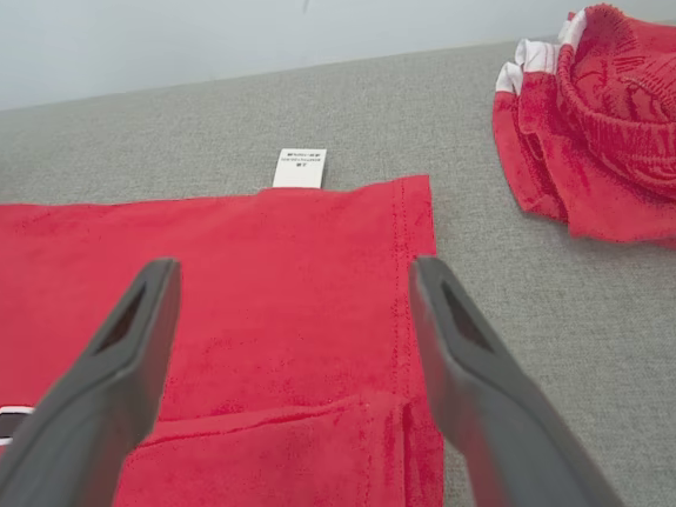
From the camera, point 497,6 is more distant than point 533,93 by 233mm.
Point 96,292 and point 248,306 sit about 75mm from each other.
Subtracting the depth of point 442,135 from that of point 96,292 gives -59mm.
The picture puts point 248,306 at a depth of 248mm.
